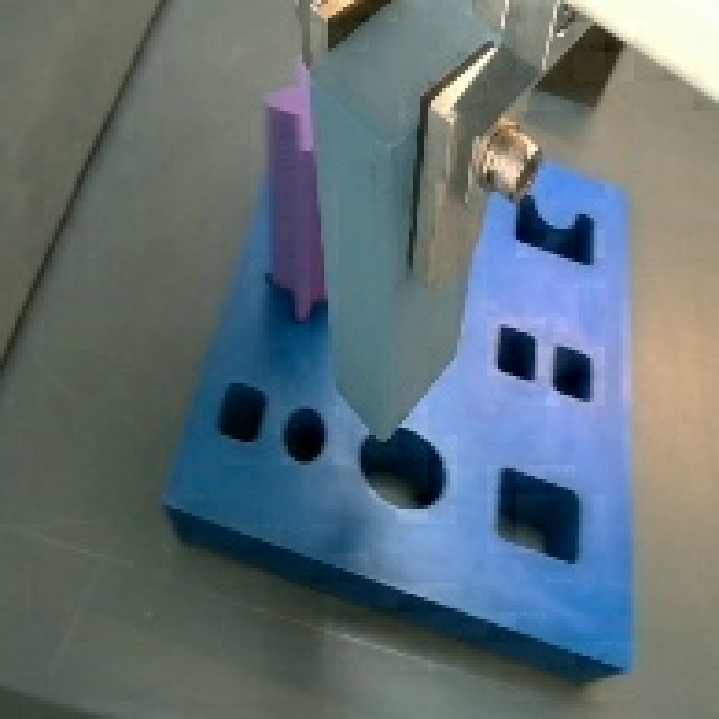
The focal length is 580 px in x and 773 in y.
What is the direct line distance between point <20, 573> and point <706, 396>?
a) 193.0 cm
b) 90.8 cm
c) 42.7 cm
d) 410.2 cm
Answer:
c) 42.7 cm
How far from the camera would you say point <49, 322> is?
a) 35.4 cm
b) 25.1 cm
Answer:
a) 35.4 cm
Tell me the distance between the camera and point <706, 396>.
a) 19.2 cm
b) 162.0 cm
c) 79.6 cm
d) 39.1 cm
Answer:
d) 39.1 cm
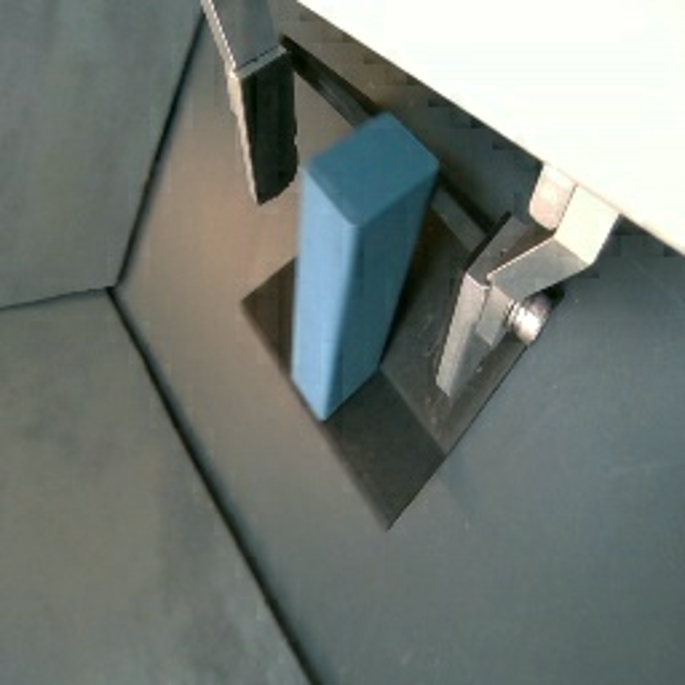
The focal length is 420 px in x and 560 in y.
What is the direct line distance between point <311, 164> and point <314, 268>?
a) 4.8 cm
b) 1.8 cm
c) 2.9 cm
Answer:
c) 2.9 cm
How far from the camera would you say point <44, 555> is?
a) 48.2 cm
b) 17.2 cm
c) 28.8 cm
d) 10.3 cm
Answer:
c) 28.8 cm
Tell me the distance between the camera and point <311, 164>.
a) 13.0 cm
b) 20.1 cm
Answer:
a) 13.0 cm
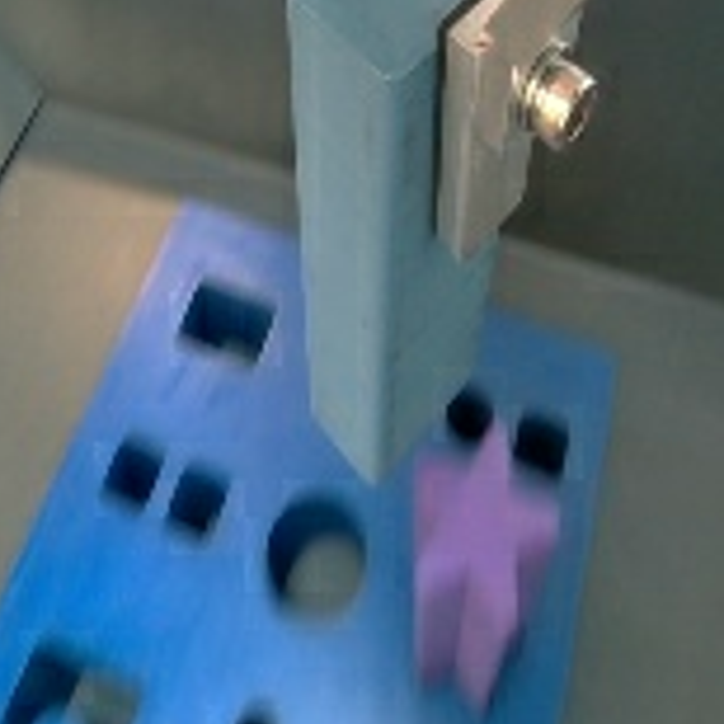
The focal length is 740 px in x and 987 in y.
What is the direct line distance between point <369, 646> and point <289, 354>?
a) 10.9 cm
b) 7.4 cm
Answer:
a) 10.9 cm
How far from the camera would you say point <369, 646> is?
a) 15.4 cm
b) 7.8 cm
c) 30.3 cm
Answer:
c) 30.3 cm
Tell me the distance between the camera and point <491, 604>.
a) 20.6 cm
b) 8.6 cm
c) 13.3 cm
Answer:
a) 20.6 cm
